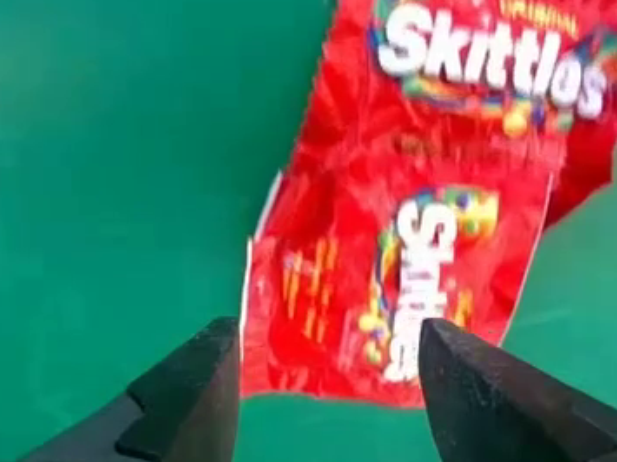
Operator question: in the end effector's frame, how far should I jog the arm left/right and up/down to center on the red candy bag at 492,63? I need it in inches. 1.5 right, 2.0 up
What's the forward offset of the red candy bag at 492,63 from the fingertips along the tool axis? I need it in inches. 1.7
